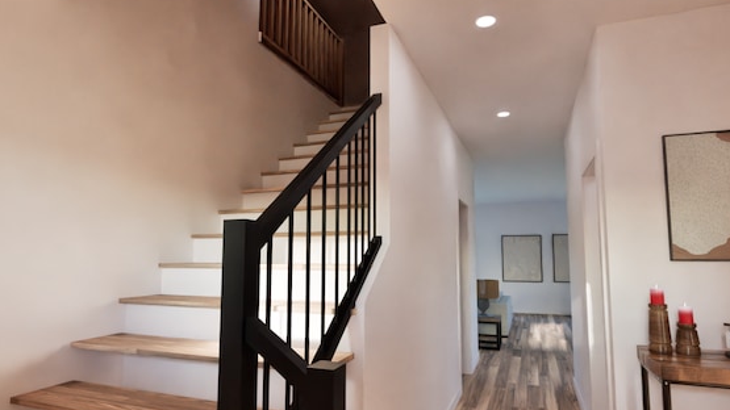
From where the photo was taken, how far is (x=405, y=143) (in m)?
2.56

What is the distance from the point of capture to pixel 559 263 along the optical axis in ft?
31.1

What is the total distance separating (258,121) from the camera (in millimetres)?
3301

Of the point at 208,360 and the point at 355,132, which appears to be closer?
the point at 208,360

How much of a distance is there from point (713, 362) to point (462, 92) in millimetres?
2307

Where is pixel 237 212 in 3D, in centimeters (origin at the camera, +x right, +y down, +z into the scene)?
(-82, 5, 272)

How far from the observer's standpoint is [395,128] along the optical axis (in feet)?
7.76

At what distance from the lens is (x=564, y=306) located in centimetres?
928

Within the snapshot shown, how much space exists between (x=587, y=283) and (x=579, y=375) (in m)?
1.20

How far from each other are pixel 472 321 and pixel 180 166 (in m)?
3.96

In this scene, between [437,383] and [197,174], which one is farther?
[437,383]

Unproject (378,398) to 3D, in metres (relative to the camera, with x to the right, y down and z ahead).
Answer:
(0.06, 0.90, 1.92)

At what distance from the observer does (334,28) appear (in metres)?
5.75

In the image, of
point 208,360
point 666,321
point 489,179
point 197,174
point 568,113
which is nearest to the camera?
point 208,360

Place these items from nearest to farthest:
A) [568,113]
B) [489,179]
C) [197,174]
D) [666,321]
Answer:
1. [666,321]
2. [197,174]
3. [568,113]
4. [489,179]

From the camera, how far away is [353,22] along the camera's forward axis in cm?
568

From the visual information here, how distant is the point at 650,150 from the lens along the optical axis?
2133 mm

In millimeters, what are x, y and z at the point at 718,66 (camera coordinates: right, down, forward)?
(1747, -684, 2064)

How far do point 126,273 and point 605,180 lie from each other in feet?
8.22

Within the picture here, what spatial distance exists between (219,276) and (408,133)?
54.6 inches

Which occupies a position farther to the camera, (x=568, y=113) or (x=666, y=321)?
(x=568, y=113)

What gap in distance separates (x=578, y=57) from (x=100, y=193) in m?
2.84

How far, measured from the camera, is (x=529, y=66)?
2.85 metres
